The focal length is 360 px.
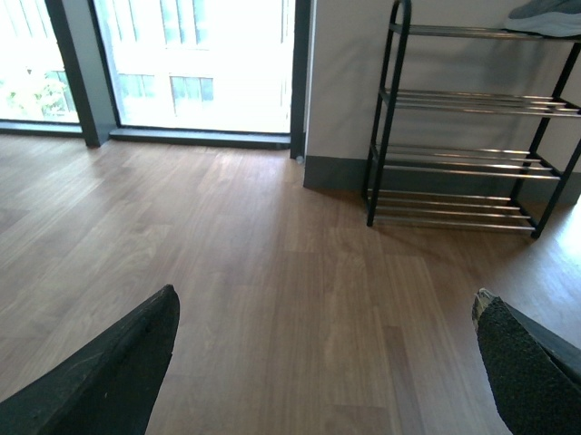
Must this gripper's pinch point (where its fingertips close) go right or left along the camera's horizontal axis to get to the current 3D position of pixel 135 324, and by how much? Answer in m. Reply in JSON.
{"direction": "left", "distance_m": 0.043}

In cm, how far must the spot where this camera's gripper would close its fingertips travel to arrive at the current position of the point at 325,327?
68.6

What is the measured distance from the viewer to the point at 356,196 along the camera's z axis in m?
1.27

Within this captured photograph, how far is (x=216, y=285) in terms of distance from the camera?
86.5 centimetres

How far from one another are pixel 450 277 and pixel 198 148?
4.155 feet

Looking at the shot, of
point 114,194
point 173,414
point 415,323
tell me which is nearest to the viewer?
point 173,414

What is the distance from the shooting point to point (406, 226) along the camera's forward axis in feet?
3.61

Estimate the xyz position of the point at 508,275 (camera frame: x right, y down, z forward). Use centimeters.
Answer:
(54.9, 13.3, 90.0)

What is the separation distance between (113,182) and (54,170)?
32.2cm

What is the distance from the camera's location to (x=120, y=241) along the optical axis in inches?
40.28

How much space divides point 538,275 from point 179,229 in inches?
38.37

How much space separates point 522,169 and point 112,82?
1793 millimetres

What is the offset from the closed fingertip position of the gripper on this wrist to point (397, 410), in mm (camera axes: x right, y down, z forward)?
(170, 294, 497)

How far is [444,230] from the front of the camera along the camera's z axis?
107.4 centimetres

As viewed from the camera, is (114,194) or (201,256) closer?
(201,256)

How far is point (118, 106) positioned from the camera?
5.932 ft

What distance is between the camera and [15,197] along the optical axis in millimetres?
1279

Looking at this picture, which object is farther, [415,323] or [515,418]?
[415,323]

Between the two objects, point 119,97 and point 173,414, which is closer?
point 173,414

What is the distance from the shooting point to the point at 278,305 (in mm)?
808

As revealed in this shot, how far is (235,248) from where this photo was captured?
39.06 inches

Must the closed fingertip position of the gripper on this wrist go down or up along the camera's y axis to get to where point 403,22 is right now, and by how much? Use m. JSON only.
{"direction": "up", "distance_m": 0.475}

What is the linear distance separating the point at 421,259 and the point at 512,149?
1.927 ft

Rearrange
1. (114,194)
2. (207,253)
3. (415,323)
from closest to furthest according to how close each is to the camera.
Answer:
(415,323)
(207,253)
(114,194)

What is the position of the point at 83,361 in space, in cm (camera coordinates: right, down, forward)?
(-4.0, 2.7, 6.9)

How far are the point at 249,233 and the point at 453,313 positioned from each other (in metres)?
0.57

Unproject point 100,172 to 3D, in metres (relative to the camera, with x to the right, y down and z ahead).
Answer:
(-0.771, -0.202, 1.464)
